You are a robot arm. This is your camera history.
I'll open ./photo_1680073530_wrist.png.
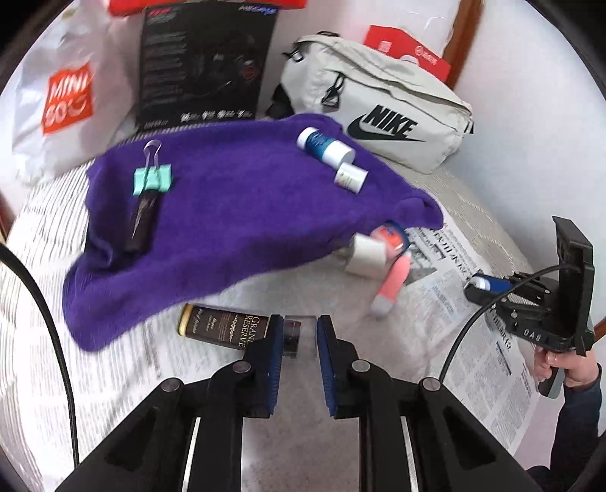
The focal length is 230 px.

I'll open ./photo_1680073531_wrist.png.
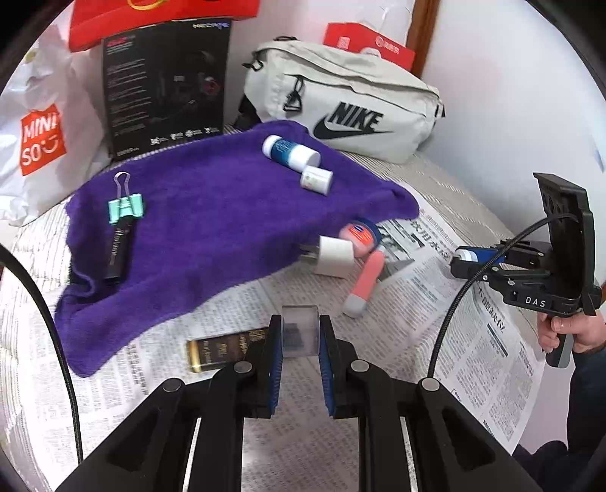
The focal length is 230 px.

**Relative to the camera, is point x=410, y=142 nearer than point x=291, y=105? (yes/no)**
No.

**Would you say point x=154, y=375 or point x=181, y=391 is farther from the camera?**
Point x=154, y=375.

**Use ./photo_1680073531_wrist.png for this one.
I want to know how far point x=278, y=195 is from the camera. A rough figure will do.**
Approx. 26 cm.

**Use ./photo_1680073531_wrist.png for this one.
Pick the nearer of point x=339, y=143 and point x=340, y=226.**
Point x=340, y=226.

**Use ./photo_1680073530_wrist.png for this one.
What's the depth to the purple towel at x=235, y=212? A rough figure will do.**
Approx. 20 cm.

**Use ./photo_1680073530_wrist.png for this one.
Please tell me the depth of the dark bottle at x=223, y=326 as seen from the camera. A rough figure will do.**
Approx. 13 cm.

